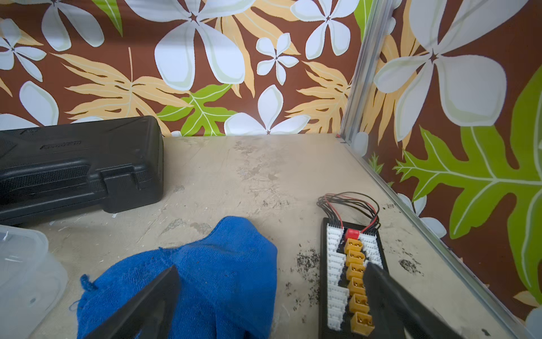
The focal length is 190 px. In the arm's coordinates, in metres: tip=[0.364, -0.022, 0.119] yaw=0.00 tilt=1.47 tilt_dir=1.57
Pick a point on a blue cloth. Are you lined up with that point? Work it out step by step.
Blue cloth: pixel (226, 265)
Spot straight below the gripper: below the picture
Offset right in the picture ≈ -0.038 m
Offset up in the picture ≈ 0.050 m
Picture right, in the arm's axes = (cos(yaw), sin(yaw)) = (cos(0.00), sin(0.00)) = (1.000, 0.000)
Picture up, in the arm's axes = (-sin(yaw), cos(yaw)) = (0.000, 1.000)
Move = offset right * picture right + offset up * picture up = -0.038 * (1.000, 0.000) + 0.050 * (0.000, 1.000) = (-0.038, 0.050) m
New position = tip + move = (0.364, -0.022) + (-0.038, 0.050) = (0.326, 0.028) m
Distance to move = sqrt((-0.038)^2 + 0.050^2) = 0.063 m
Lined up (within 0.02 m)? 0.063 >= 0.02, so no
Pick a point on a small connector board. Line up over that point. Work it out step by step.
Small connector board: pixel (347, 253)
Spot straight below the gripper: below the picture
Offset right in the picture ≈ 0.089 m
Offset up in the picture ≈ 0.080 m
Picture right, in the arm's axes = (cos(yaw), sin(yaw)) = (cos(0.00), sin(0.00)) = (1.000, 0.000)
Picture up, in the arm's axes = (-sin(yaw), cos(yaw)) = (0.000, 1.000)
Move = offset right * picture right + offset up * picture up = 0.089 * (1.000, 0.000) + 0.080 * (0.000, 1.000) = (0.089, 0.080) m
New position = tip + move = (0.364, -0.022) + (0.089, 0.080) = (0.453, 0.058) m
Distance to move = sqrt(0.089^2 + 0.080^2) = 0.120 m
Already lined up (within 0.02 m)? 0.120 >= 0.02, so no
